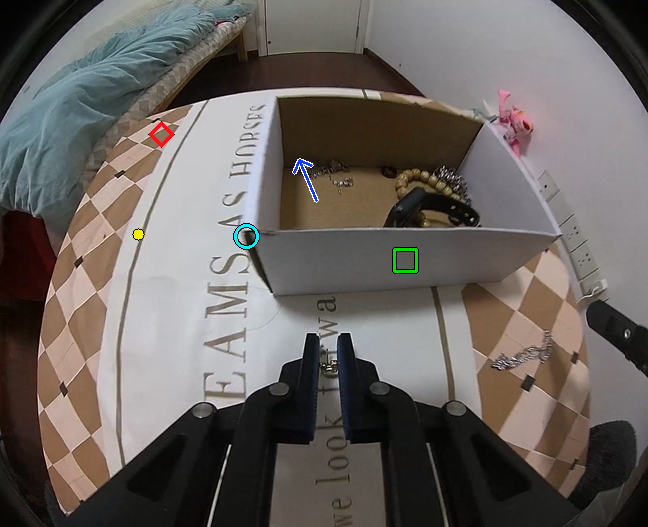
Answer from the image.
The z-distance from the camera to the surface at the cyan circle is 0.09m.
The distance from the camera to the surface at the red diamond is 0.23m.
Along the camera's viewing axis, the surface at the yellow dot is 0.16m out.
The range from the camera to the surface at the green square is 0.12m.
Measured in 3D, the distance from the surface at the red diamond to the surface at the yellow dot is 0.17m.
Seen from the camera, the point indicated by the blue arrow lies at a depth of 0.19m.
